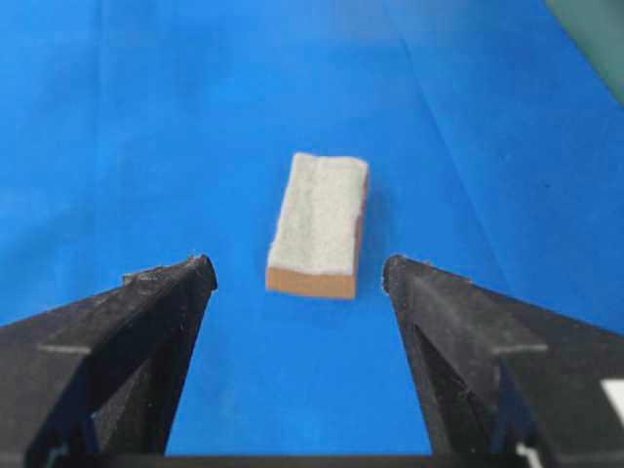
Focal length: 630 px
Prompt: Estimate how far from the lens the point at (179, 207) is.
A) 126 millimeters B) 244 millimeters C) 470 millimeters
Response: C

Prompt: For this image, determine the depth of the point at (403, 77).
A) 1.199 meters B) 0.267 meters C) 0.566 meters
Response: C

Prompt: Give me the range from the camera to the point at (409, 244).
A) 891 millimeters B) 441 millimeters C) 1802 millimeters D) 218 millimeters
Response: B

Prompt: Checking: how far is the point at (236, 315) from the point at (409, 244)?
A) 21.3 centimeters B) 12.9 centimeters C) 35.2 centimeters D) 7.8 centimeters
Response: B

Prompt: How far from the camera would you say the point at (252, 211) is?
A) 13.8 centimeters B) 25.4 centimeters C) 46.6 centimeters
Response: C

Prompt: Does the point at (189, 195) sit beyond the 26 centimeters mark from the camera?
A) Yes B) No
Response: A

